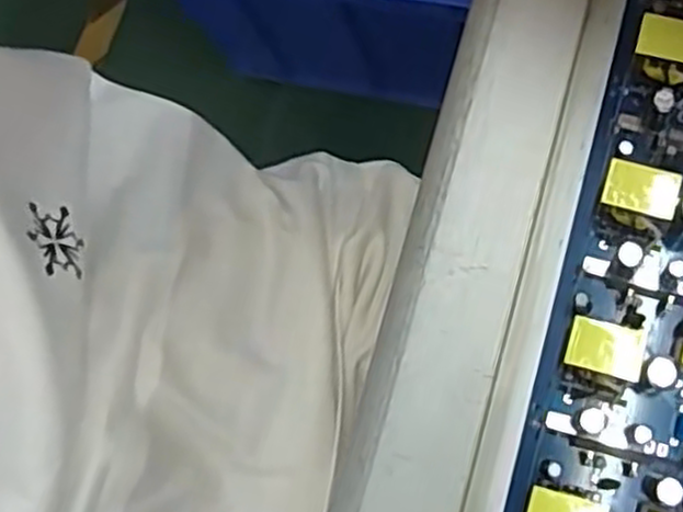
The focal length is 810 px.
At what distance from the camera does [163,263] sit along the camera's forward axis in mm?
378

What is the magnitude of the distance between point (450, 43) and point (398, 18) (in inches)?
2.87

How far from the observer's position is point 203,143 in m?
0.435

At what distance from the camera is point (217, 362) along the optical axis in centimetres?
37.5

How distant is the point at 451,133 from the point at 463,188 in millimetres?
18

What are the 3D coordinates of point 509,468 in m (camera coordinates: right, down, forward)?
(0.049, 0.062, 0.228)

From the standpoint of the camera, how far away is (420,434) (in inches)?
9.00

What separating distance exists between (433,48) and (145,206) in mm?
552

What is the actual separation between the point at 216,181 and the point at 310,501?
0.535ft

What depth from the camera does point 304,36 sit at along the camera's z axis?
943 mm

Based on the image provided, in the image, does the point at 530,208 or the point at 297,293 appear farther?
the point at 297,293

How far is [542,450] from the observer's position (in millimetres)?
231

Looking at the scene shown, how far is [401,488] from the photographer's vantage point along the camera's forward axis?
0.227 m

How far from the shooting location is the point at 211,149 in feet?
1.425

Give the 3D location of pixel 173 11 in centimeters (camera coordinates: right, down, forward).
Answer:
(-19.2, -29.3, 102.5)

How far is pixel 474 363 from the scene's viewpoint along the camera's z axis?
0.229 metres

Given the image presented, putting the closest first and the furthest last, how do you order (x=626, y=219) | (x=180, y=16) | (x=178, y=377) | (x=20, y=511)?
1. (x=626, y=219)
2. (x=20, y=511)
3. (x=178, y=377)
4. (x=180, y=16)

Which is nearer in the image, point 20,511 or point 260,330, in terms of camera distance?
point 20,511

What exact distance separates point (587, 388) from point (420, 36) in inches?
26.50

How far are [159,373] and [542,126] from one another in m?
0.207

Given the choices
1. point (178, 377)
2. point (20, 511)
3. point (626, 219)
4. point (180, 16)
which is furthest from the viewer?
point (180, 16)

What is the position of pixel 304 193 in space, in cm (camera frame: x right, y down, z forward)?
(-1.6, -3.2, 42.7)
